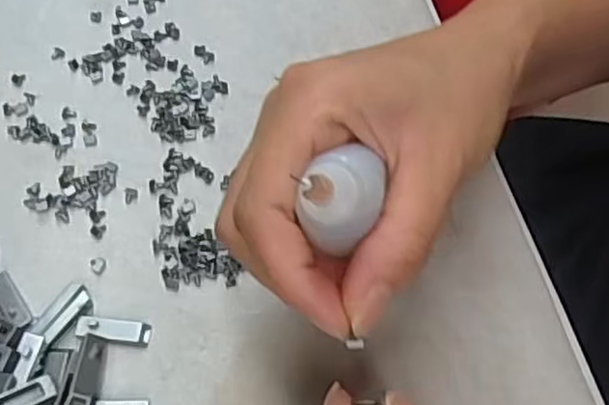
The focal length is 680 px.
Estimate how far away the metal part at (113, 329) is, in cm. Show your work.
Endpoints: (76, 326), (151, 336)
Real size ≈ 2.6 cm
Apparent size = √((151 − 76)² + (336 − 326)²) = 76 px
Depth = focal length × real size ÷ apparent size = 680 × 2.6 ÷ 76 = 23.3 cm
